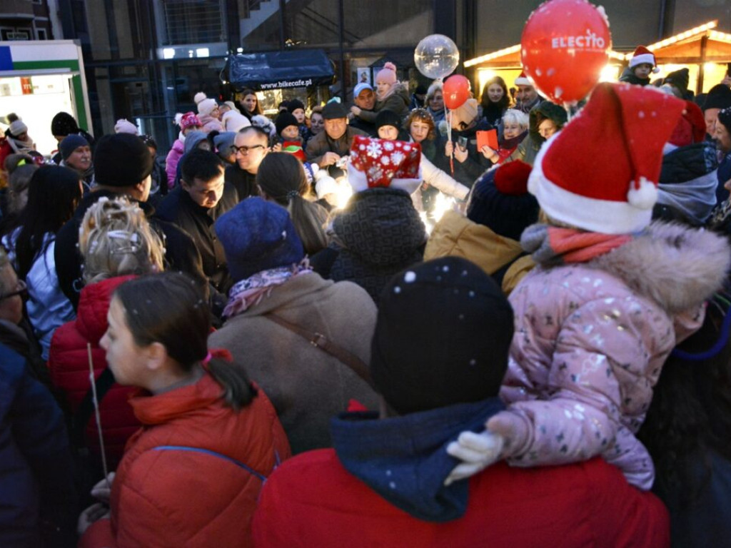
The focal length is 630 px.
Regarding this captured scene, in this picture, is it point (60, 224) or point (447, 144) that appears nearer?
point (60, 224)

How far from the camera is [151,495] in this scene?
62.5 inches

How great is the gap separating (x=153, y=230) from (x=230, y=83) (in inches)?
362

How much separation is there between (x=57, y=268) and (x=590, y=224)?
99.8 inches

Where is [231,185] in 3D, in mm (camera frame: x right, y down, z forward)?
(-1030, -684, 4863)

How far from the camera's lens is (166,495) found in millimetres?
1593

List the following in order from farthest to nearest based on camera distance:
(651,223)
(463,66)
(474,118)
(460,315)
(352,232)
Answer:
(463,66)
(474,118)
(352,232)
(651,223)
(460,315)

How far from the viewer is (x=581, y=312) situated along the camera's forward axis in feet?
4.63

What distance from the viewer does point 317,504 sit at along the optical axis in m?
1.27

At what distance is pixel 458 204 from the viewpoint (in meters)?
3.34

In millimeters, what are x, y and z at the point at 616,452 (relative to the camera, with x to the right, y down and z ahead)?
(564, 402, 1420)

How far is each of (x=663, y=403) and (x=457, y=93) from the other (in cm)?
500

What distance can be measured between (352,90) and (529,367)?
13653mm

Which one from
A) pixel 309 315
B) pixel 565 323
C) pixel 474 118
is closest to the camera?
pixel 565 323

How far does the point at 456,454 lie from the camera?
1.11 metres

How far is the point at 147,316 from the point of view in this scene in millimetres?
1764

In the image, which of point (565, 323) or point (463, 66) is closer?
point (565, 323)

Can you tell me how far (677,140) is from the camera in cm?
254

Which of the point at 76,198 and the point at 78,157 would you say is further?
the point at 78,157

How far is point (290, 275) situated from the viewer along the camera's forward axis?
220 cm

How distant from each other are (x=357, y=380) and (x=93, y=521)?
0.95 m

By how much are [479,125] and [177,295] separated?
584cm

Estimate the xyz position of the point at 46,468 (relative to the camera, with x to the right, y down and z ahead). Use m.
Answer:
(-0.95, 0.58, 1.88)
